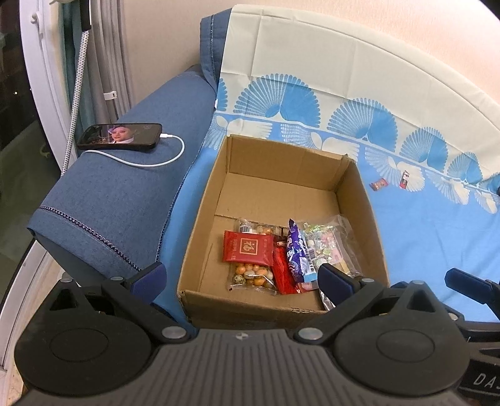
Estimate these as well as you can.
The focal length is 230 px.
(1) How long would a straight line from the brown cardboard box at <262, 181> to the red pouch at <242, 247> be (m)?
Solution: 0.210 m
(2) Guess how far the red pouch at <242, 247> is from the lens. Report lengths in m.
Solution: 0.366 m
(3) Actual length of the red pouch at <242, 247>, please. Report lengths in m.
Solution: 0.079 m
